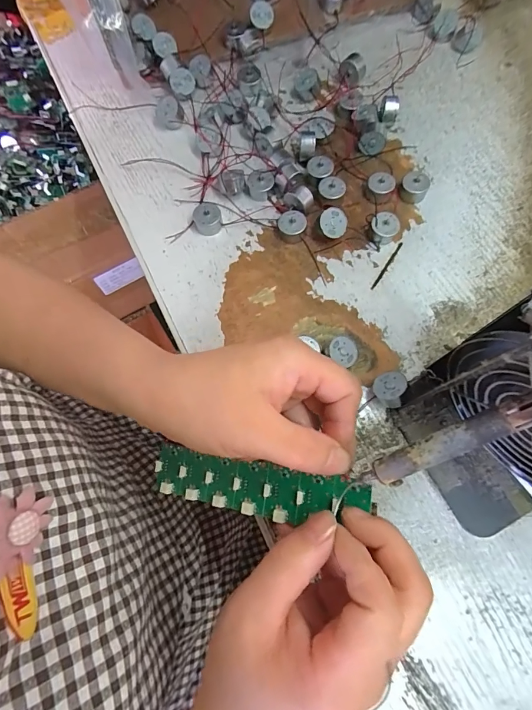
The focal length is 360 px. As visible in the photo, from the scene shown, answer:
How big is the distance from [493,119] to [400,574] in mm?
413

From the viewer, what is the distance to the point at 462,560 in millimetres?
233

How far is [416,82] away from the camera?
36.9 cm

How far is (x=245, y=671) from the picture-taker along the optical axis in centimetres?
15.8

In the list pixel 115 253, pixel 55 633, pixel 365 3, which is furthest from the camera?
pixel 115 253

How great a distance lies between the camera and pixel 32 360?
0.228 metres

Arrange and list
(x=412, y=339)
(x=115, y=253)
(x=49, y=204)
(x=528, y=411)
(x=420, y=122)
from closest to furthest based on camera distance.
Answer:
1. (x=528, y=411)
2. (x=412, y=339)
3. (x=420, y=122)
4. (x=49, y=204)
5. (x=115, y=253)

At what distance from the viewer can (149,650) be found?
0.218m

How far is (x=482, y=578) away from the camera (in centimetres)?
23.0

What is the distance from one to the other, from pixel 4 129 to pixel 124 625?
61.0cm

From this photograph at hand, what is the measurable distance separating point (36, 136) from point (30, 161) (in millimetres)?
47

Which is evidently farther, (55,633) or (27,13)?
(27,13)

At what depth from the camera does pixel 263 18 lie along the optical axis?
36.6cm

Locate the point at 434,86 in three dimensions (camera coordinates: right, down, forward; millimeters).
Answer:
(171, -273, 369)

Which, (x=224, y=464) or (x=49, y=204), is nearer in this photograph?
(x=224, y=464)

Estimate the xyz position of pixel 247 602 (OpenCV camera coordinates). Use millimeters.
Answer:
(-8, 114, 166)

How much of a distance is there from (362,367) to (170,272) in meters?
0.174

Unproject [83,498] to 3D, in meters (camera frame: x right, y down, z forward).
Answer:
(-0.107, 0.085, 0.213)

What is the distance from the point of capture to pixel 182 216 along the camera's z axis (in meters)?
0.321

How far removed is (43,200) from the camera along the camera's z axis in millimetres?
452

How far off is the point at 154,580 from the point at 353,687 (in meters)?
0.175

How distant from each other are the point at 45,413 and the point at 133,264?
0.426 meters
